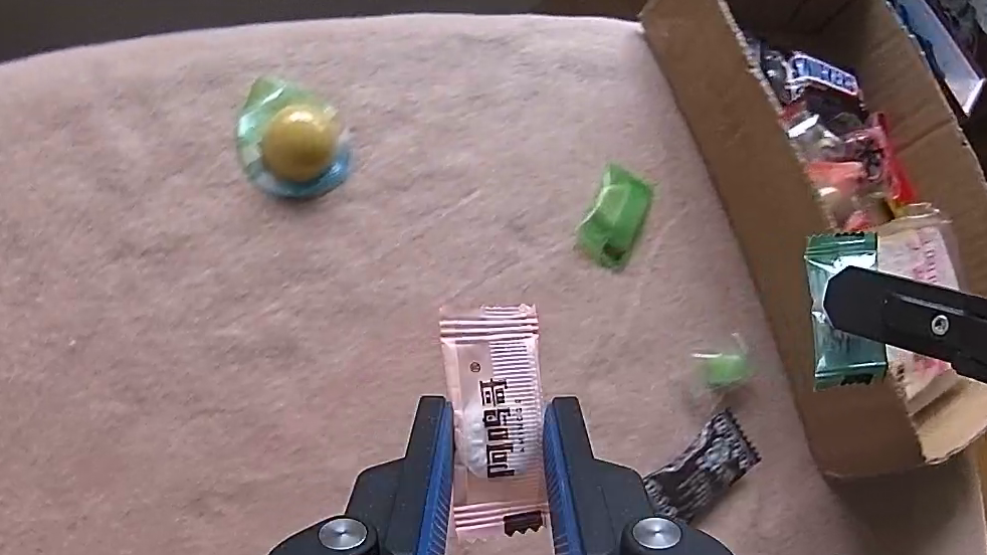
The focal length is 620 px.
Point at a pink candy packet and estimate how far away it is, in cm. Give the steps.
Pixel: (490, 343)
Edges: (487, 307), (502, 530)
Size in the image = sqrt((502 - 487)**2 + (530 - 307)**2) = 224 px
Actual size ~ 4.7 cm
Distance = focal length * actual size / size in the image = 620 * 4.7 / 224 = 13.0 cm
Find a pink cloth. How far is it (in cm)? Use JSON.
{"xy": [21, 348], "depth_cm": 16.3}
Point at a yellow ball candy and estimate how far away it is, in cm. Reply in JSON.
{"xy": [301, 139], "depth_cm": 20.9}
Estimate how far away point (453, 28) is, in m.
0.269
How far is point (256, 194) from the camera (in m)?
0.213
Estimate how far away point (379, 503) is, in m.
0.089
